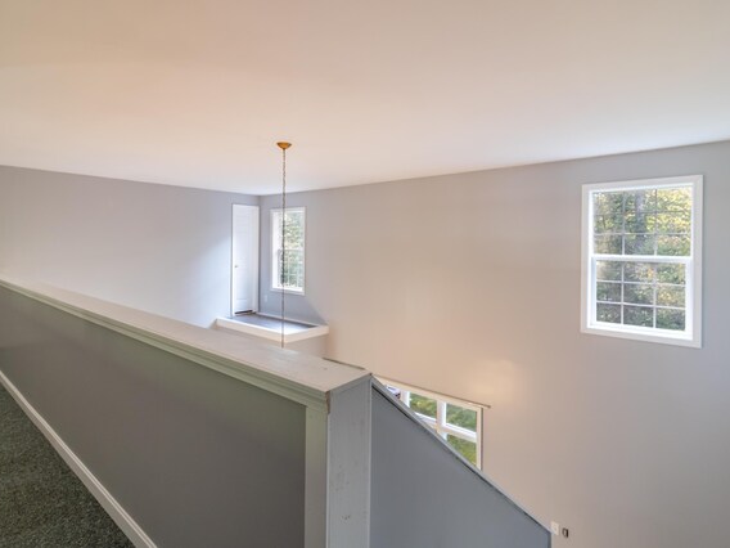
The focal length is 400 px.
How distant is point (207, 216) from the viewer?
246 inches

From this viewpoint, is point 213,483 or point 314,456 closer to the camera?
point 314,456

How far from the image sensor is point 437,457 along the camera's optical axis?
1225 millimetres

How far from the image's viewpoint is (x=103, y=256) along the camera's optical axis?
5149 millimetres

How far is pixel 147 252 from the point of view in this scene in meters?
5.56

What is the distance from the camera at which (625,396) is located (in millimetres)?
3778

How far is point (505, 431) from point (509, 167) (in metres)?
2.89

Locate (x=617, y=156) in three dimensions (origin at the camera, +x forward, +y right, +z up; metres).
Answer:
(3.76, 2.32, 1.08)

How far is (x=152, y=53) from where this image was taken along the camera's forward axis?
186cm

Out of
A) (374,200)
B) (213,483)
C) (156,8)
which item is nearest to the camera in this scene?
(213,483)

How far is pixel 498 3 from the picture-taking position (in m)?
1.50

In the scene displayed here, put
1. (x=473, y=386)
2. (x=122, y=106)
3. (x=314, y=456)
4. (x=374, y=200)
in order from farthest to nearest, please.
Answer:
1. (x=374, y=200)
2. (x=473, y=386)
3. (x=122, y=106)
4. (x=314, y=456)

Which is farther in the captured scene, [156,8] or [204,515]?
[156,8]

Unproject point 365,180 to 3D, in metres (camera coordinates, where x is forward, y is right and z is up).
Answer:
(5.42, 0.00, 1.27)

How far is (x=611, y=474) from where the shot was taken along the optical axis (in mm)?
3820

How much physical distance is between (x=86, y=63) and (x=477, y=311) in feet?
13.5

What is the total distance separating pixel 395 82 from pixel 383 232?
3357 mm

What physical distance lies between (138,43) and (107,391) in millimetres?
1567

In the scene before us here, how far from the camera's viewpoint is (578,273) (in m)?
3.99

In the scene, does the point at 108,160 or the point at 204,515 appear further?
the point at 108,160

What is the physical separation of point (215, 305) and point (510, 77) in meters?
5.60

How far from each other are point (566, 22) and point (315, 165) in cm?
306

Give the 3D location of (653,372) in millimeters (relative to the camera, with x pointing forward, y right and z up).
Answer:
(3651, 2564, -876)
